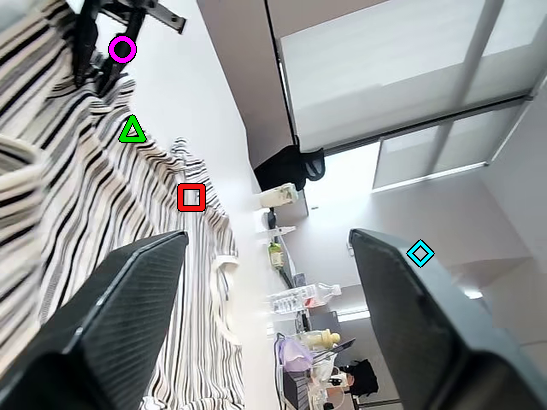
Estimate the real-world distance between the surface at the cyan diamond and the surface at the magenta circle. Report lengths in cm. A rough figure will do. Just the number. 32
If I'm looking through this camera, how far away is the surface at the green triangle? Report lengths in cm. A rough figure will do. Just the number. 30
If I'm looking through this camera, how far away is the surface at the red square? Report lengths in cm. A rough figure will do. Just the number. 41
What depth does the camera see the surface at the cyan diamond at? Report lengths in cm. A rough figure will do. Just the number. 7
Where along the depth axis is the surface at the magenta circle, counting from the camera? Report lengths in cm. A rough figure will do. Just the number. 26
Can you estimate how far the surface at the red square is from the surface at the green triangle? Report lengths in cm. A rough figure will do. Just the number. 14
